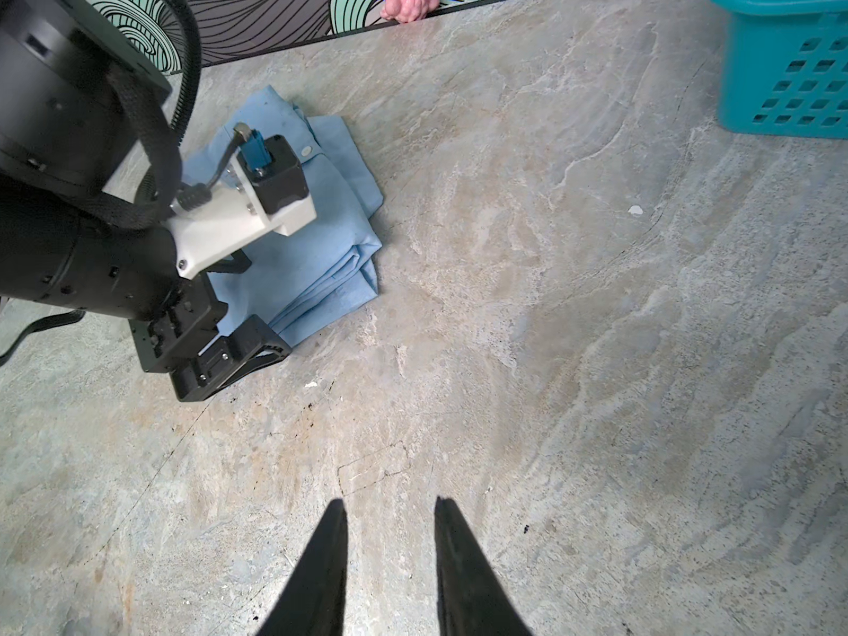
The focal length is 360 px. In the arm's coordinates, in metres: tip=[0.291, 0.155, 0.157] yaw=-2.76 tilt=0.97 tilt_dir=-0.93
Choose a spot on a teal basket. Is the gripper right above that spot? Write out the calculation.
Teal basket: at (801, 83)
Where the gripper would land: (467, 507)
Offset right in the image ≈ 0.211 m
Offset up in the image ≈ 0.195 m
Image right, in the arm's axes = (cos(yaw), sin(yaw)) = (cos(-2.76), sin(-2.76)) = (-0.928, -0.372)
Image up, in the arm's axes = (-sin(yaw), cos(yaw)) = (0.372, -0.928)
Move = offset right × image right + offset up × image up = 0.211 × (-0.928, -0.372) + 0.195 × (0.372, -0.928) = (-0.123, -0.259) m
Target = tip + move = (0.291, 0.155) + (-0.123, -0.259) = (0.168, -0.104) m
Length of the move = √((-0.123)² + (-0.259)²) = 0.287 m
Lined up (within 0.02 m)? 0.287 ≥ 0.02, so no
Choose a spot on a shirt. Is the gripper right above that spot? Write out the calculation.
Shirt: at (321, 276)
Where the gripper would land: (467, 507)
Offset right in the image ≈ -0.099 m
Offset up in the image ≈ 0.161 m
Image right, in the arm's axes = (cos(yaw), sin(yaw)) = (cos(-2.76), sin(-2.76)) = (-0.928, -0.372)
Image up, in the arm's axes = (-sin(yaw), cos(yaw)) = (0.372, -0.928)
Move = offset right × image right + offset up × image up = -0.099 × (-0.928, -0.372) + 0.161 × (0.372, -0.928) = (0.152, -0.113) m
Target = tip + move = (0.291, 0.155) + (0.152, -0.113) = (0.443, 0.042) m
Length of the move = √(0.152² + (-0.113)²) = 0.189 m
Lined up (within 0.02 m)? 0.189 ≥ 0.02, so no
